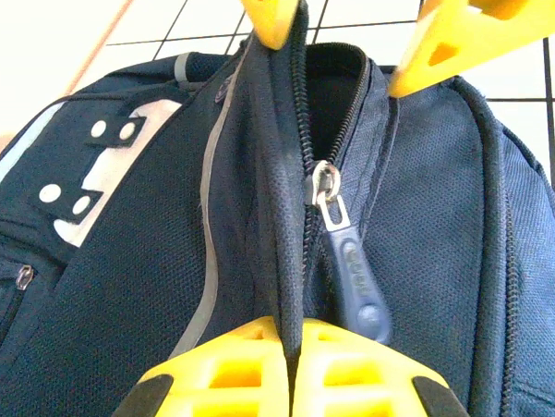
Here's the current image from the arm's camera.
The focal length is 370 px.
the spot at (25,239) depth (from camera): 0.24 m
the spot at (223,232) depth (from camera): 0.12 m
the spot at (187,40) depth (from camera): 0.44 m
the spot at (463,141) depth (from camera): 0.11 m
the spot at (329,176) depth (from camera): 0.09 m
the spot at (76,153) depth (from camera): 0.27 m
